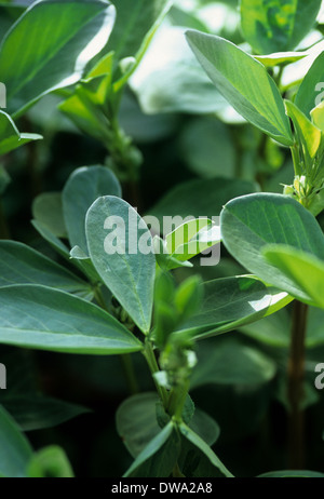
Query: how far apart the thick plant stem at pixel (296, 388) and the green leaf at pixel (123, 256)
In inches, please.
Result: About 6.0 inches.
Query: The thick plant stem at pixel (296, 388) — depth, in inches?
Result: Around 18.6 inches.
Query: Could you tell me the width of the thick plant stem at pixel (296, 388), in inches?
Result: About 0.3 inches, judging by the image.
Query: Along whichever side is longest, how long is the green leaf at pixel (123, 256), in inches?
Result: That's around 2.3 inches.
